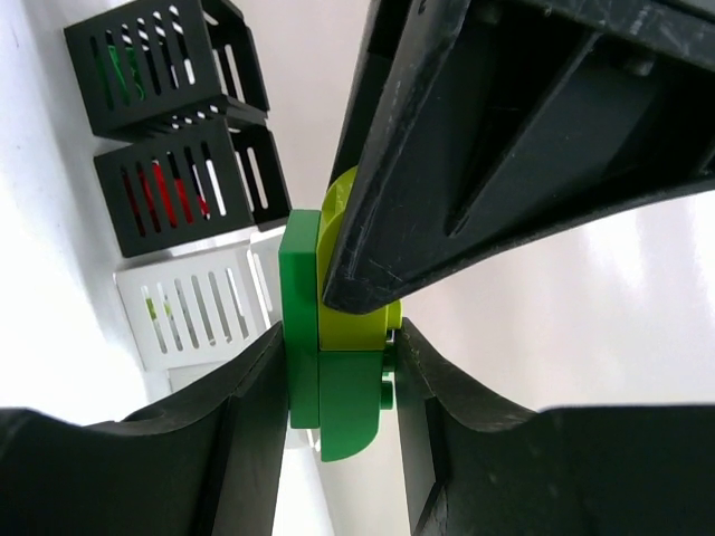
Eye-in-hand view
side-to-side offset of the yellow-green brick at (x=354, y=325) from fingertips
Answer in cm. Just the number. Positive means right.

0.4

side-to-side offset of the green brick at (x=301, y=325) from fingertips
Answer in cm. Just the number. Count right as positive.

-1.2

